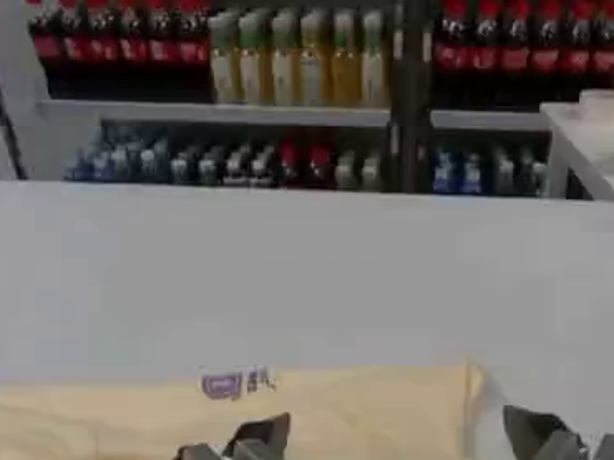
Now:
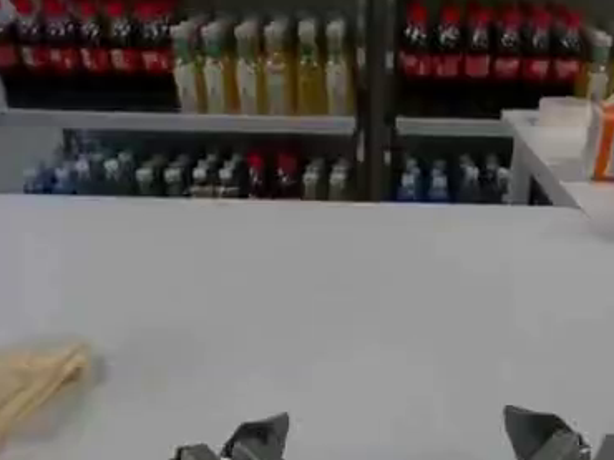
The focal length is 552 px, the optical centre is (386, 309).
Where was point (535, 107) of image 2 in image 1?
[575, 100]
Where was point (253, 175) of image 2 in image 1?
[285, 166]
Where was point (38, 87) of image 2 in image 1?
[81, 78]
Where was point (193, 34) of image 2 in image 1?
[230, 25]
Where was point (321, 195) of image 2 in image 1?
[353, 187]
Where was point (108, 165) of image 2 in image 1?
[144, 155]
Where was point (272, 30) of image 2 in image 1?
[309, 21]
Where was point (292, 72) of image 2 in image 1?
[327, 63]
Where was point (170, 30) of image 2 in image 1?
[207, 21]
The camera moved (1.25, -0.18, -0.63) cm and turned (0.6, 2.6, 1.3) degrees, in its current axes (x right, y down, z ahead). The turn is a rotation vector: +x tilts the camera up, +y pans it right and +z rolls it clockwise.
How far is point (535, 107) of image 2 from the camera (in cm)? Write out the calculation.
In image 1: (575, 100)
Lens distortion: small
Corrected for the turn = (575, 100) rotated by (-0.6, -2.6, -1.3) degrees = (542, 106)
Shift in x = 542 - 535 = 7 px, too small to triangulate
Depth ≈ 134.8 cm
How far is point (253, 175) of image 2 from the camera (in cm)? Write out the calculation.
In image 1: (285, 166)
Lens distortion: small
Corrected for the turn = (285, 166) rotated by (-0.6, -2.6, -1.3) degrees = (256, 173)
Shift in x = 256 - 253 = 3 px, too small to triangulate
Depth ≈ 141.0 cm
